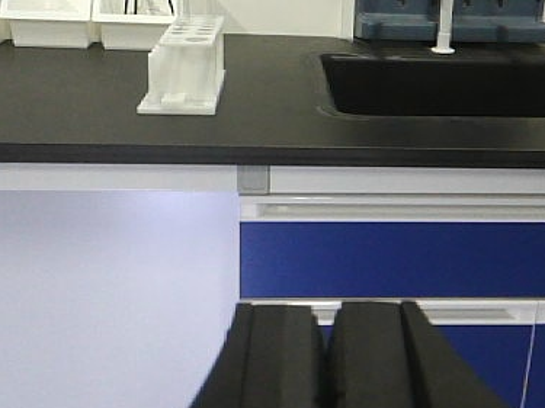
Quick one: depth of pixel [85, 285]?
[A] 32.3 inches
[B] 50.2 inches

B

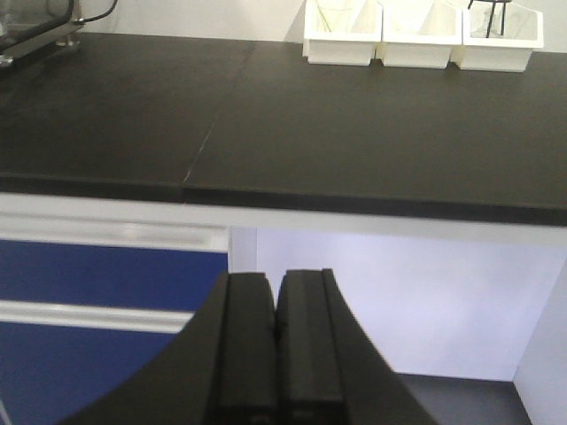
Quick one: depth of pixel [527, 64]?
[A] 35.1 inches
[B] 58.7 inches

A

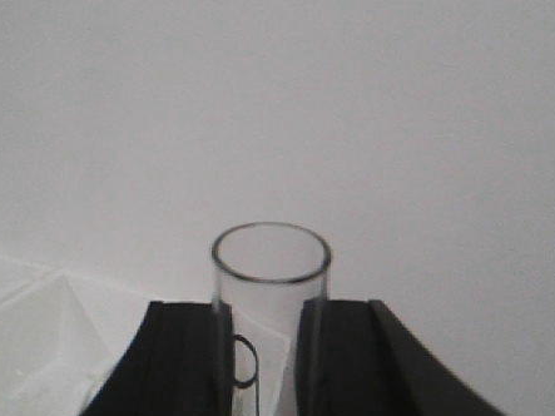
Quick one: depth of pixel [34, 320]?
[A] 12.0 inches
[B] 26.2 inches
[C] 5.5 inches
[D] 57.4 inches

B

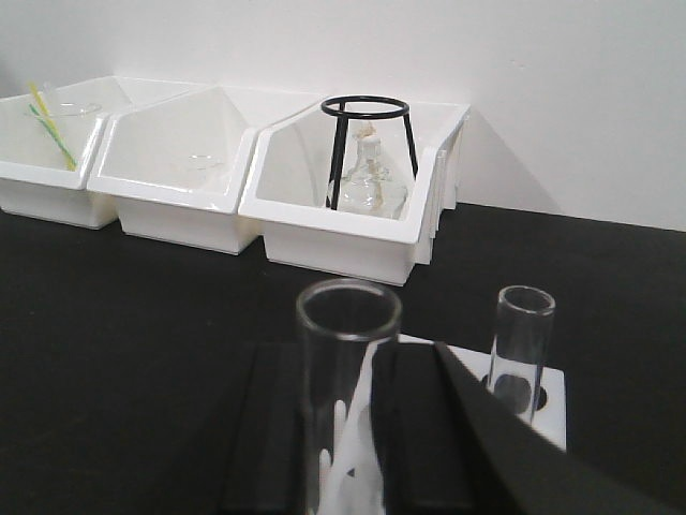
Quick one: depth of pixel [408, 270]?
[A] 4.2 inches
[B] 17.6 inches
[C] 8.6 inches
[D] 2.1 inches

B

